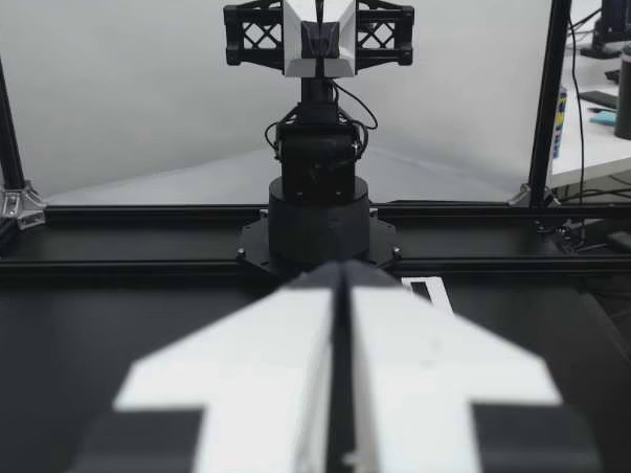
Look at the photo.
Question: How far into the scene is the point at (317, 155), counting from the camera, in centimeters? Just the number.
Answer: 62.2

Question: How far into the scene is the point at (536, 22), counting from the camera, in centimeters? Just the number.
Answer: 86.5

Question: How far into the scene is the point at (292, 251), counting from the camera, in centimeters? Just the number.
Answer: 68.3

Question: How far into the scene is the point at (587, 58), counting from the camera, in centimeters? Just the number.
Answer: 169.3

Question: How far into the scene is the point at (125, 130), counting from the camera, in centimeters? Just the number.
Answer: 97.1

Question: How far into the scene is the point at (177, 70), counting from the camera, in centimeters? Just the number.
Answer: 94.2

